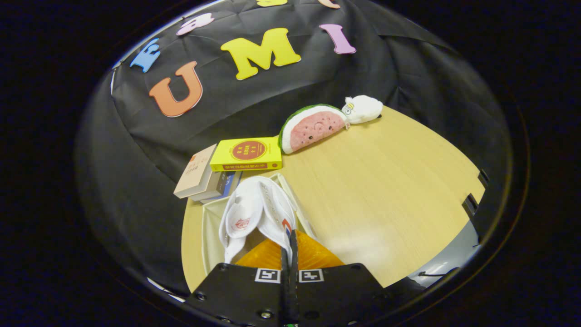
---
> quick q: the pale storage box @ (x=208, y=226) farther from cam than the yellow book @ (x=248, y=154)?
no
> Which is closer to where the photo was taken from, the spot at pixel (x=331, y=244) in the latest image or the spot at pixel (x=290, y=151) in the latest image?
the spot at pixel (x=331, y=244) in the latest image
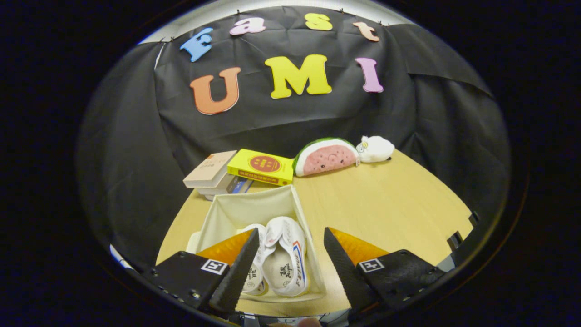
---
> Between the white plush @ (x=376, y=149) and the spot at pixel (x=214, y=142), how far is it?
86.9cm
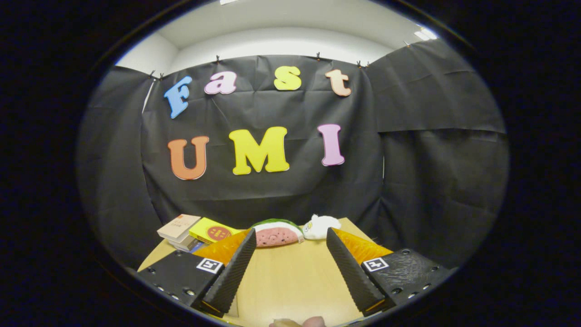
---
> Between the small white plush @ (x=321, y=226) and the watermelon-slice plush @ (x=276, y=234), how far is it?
21.3cm
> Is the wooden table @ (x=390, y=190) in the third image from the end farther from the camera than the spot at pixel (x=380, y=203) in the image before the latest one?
no
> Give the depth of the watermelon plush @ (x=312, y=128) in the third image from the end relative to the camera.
51.0cm
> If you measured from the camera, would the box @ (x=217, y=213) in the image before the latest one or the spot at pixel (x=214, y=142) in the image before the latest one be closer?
the box @ (x=217, y=213) in the image before the latest one
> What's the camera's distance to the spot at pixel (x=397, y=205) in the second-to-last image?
37.0cm
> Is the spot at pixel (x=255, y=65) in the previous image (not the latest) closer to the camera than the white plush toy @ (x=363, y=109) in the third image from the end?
no
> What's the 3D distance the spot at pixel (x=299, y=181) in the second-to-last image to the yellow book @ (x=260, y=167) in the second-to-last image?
17.1cm
